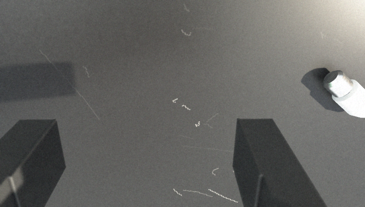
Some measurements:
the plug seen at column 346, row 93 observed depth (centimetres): 17.8
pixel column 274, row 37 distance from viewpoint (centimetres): 17.8
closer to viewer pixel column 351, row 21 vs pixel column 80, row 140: pixel column 351, row 21
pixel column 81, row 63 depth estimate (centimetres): 18.3
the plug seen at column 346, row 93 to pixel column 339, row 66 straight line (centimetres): 1.9
